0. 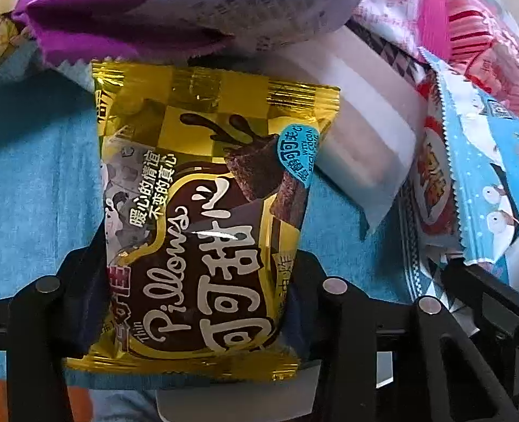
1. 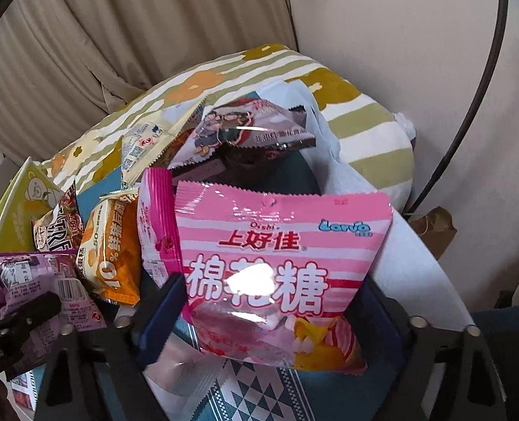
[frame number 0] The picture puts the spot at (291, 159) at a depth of 83 millimeters.
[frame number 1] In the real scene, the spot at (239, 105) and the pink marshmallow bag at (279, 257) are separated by 120 millimeters, point to point.
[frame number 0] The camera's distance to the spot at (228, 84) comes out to 77 millimeters.
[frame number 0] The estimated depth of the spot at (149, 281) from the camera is 83 millimeters.
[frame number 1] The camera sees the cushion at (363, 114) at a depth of 448 millimeters.
